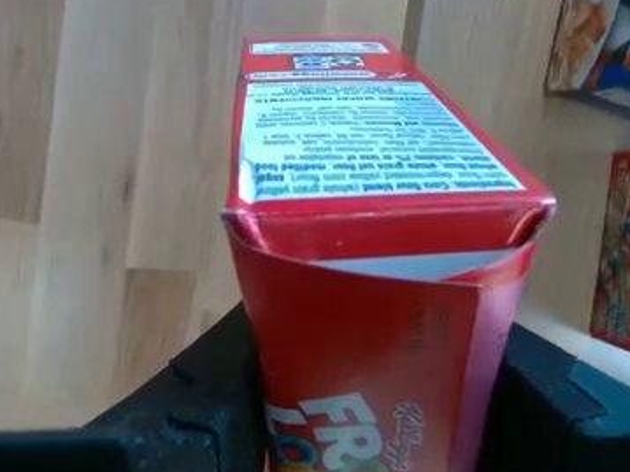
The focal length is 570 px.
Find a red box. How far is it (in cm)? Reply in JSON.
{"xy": [376, 341], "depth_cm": 6.6}
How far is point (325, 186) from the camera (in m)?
0.07
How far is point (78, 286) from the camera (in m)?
0.30
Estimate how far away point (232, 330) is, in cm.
8.7
